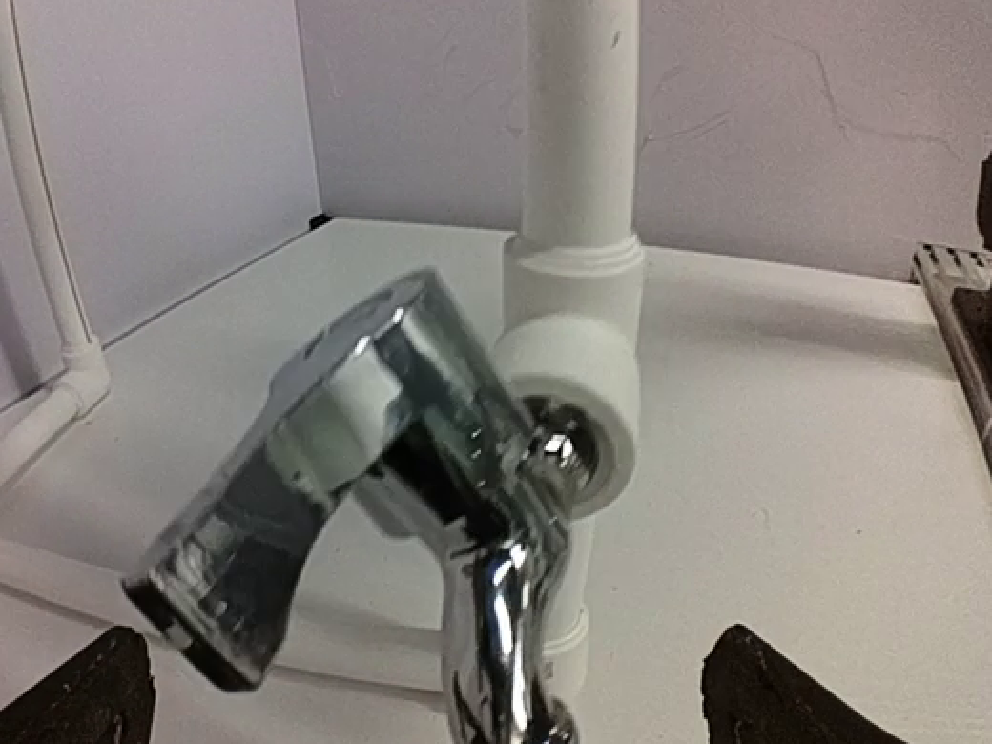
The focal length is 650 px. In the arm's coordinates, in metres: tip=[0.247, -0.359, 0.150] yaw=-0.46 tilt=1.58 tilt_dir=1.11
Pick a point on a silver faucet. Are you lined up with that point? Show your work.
Silver faucet: pixel (414, 445)
Where the gripper would land, going straight down: (435, 666)
Offset right in the image ≈ 0.000 m
Offset up in the image ≈ 0.008 m
Image right, in the arm's axes = (cos(yaw), sin(yaw)) = (cos(-0.46), sin(-0.46)) = (0.896, -0.444)
Image up, in the arm's axes = (-sin(yaw), cos(yaw)) = (0.444, 0.896)
Move = offset right × image right + offset up × image up = 0.000 × (0.896, -0.444) + 0.008 × (0.444, 0.896) = (0.004, 0.007) m
New position = tip + move = (0.247, -0.359) + (0.004, 0.007) = (0.251, -0.352) m
Distance to move = √(0.004² + 0.007²) = 0.008 m
Lined up (within 0.02 m)? 0.008 < 0.02, so yes
